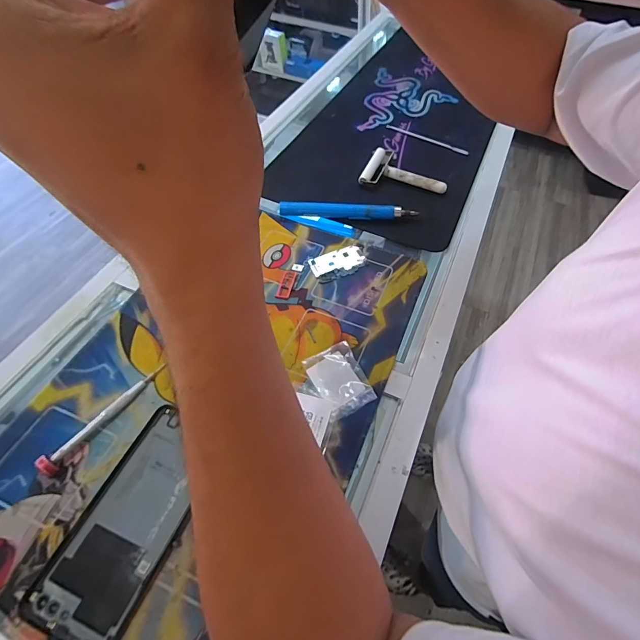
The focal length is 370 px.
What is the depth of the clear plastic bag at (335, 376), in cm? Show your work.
Opposite edges: (321, 352), (353, 412)
Real size ~ 6.7 cm
Apparent size = sqrt((353 - 321)**2 + (412 - 352)**2) = 68 px
Distance from the camera = focal length * real size / apparent size = 370 * 6.7 / 68 = 36.5 cm
